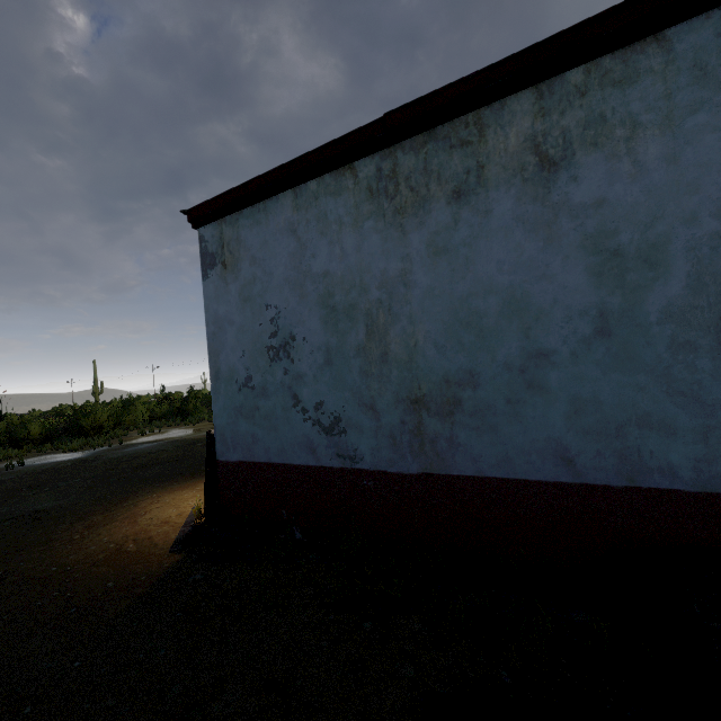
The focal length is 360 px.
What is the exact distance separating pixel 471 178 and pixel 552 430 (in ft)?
7.34

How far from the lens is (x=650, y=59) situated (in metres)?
2.52

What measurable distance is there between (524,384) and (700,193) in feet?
5.59

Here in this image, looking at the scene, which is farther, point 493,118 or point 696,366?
point 493,118

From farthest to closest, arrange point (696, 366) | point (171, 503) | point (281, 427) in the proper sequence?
point (171, 503) → point (281, 427) → point (696, 366)

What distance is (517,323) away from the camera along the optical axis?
9.79ft

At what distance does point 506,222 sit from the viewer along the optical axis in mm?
3010

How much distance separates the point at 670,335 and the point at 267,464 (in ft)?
13.4

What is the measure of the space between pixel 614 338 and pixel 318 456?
2990 millimetres

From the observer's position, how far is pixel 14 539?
5.26 meters

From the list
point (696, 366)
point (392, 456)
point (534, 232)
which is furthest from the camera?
point (392, 456)

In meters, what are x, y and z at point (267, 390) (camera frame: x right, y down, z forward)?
(-1.13, 0.36, 4.39)

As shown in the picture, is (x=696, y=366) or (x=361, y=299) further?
(x=361, y=299)

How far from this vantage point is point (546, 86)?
9.31 feet

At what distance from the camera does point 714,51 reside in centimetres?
236

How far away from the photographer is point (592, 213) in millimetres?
2711

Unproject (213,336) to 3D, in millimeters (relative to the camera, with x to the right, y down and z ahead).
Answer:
(-1980, -326, 4855)

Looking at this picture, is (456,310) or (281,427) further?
(281,427)

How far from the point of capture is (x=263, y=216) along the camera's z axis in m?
4.36

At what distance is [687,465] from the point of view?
8.12 ft

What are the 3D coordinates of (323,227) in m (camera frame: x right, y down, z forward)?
(-0.40, -1.45, 3.92)

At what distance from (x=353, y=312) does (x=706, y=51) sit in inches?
124

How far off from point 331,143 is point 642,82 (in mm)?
2602
